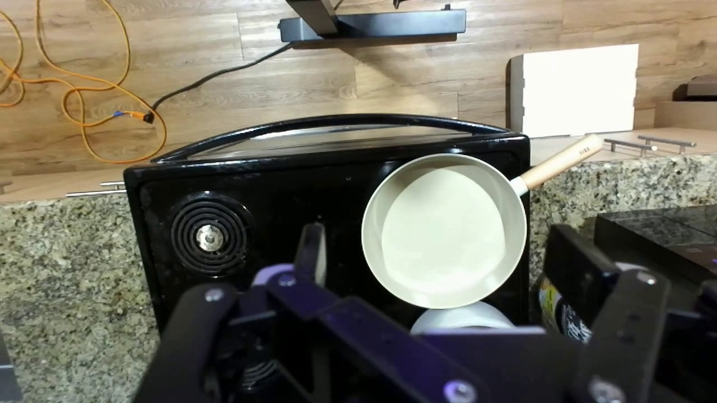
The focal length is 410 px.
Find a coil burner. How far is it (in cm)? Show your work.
Pixel: (210, 238)
Edges: (172, 237), (246, 237)
Span in pixels = 246 - 172 = 74 px
Physical span ≈ 14.3 cm
Distance = focal length · physical span / span in pixels = 410 · 14.3 / 74 = 79.2 cm
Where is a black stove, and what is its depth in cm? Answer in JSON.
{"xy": [302, 190], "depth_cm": 76.8}
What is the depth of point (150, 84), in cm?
159.4
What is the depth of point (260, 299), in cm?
11.3
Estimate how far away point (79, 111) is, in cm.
162.3
